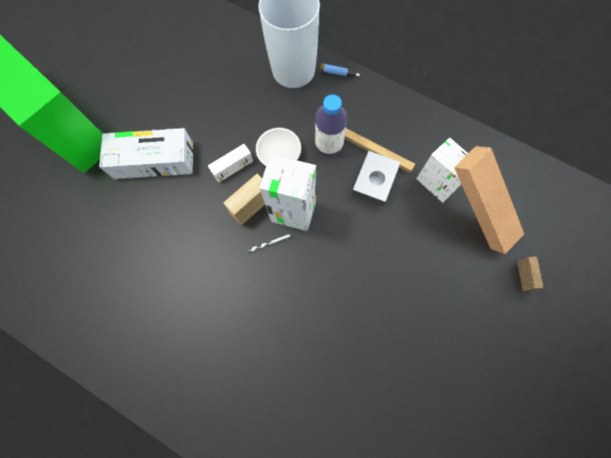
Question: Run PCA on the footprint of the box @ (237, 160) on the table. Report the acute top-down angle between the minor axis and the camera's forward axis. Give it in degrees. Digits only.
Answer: 34

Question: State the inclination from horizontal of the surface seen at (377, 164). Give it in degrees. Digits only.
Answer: 0

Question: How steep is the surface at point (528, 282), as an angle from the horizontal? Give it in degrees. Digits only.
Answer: 89

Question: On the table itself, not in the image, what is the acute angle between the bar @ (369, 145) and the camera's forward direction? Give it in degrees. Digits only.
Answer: 55

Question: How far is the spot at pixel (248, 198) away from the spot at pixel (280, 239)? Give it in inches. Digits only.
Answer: 4

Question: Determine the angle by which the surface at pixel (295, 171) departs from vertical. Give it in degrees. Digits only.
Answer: 90

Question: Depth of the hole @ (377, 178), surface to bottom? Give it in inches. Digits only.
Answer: 1

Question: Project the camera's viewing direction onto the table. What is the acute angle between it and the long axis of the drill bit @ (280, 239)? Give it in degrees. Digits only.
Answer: 73

